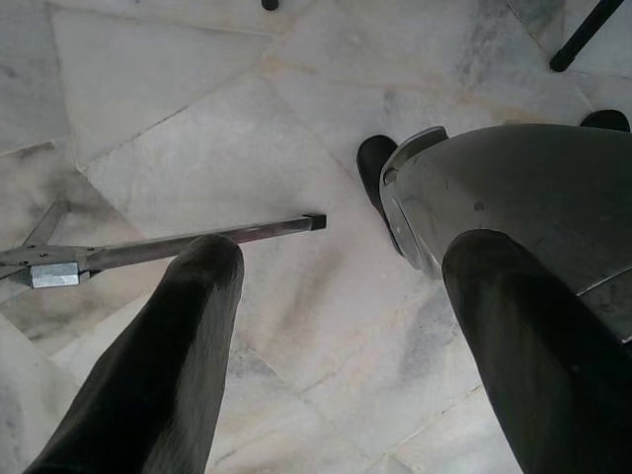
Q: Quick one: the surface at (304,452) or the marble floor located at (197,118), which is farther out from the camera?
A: The surface at (304,452).
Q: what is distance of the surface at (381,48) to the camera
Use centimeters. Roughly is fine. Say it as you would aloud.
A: Fifty-six centimetres.
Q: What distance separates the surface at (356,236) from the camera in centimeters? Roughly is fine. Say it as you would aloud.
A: Sixty-one centimetres.
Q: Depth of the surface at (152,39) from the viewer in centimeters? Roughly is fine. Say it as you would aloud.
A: Fifty-seven centimetres.
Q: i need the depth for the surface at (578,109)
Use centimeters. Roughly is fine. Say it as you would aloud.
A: Fifty-five centimetres.
